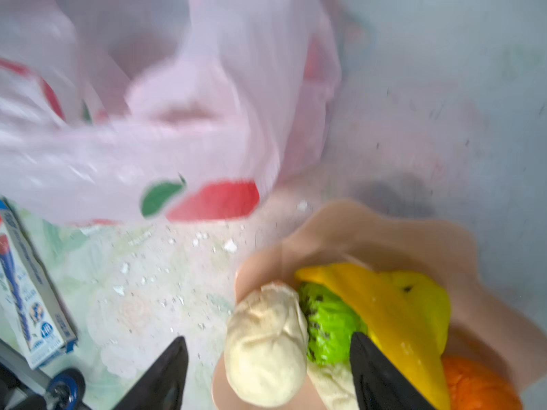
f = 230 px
- lens-to-pixel column 383, row 31 distance: 294 millimetres
- shallower of pixel column 444, row 109 and pixel column 355, row 343: Pixel column 355, row 343
- sensor-to-pixel column 195, row 273 distance: 264 millimetres
- measured distance pixel column 195, row 273 to pixel column 383, row 31: 354 millimetres
- pixel column 347, row 98 depth: 284 millimetres
- pixel column 492, row 117 camera distance: 270 millimetres
